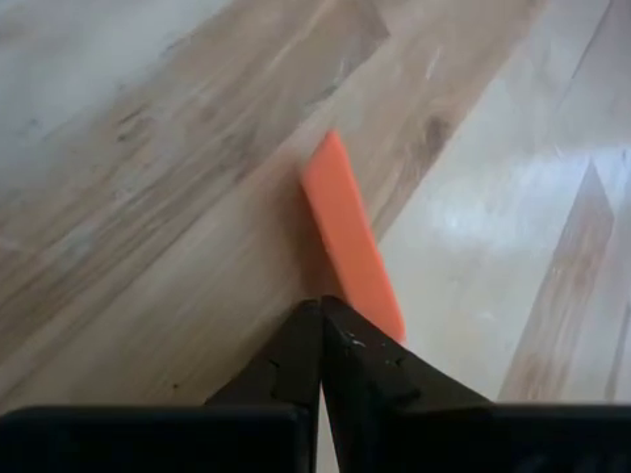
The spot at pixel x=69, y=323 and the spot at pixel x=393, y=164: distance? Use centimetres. Around 10.2 cm
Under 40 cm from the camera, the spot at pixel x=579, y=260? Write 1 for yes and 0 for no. 1
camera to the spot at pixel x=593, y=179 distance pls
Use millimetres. Around 258 mm
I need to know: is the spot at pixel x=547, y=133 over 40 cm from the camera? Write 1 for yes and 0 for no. 0
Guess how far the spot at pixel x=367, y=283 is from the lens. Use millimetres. Around 114 mm
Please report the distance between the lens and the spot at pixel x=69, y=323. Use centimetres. Around 7.3 cm
